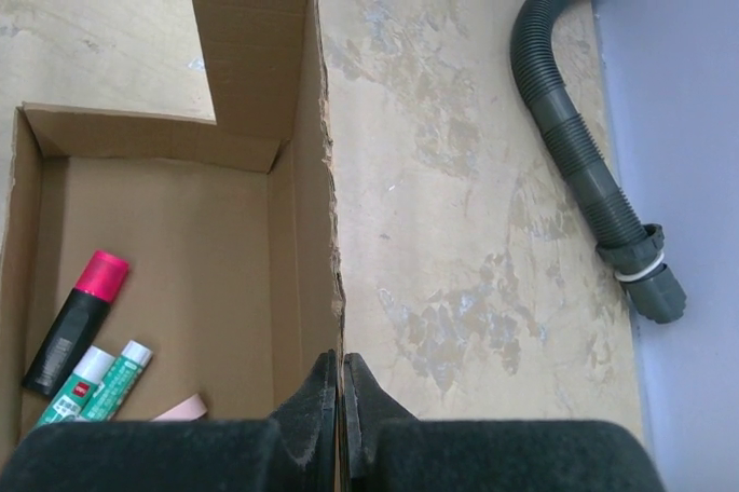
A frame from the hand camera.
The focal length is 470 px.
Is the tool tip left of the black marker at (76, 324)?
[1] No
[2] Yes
1
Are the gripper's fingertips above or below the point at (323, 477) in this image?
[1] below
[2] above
2
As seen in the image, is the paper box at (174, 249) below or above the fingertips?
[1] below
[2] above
2
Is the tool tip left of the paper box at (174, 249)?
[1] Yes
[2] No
2
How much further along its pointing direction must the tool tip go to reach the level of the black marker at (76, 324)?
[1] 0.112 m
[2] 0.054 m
1
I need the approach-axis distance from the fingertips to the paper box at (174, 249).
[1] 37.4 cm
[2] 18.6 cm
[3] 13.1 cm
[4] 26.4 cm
2
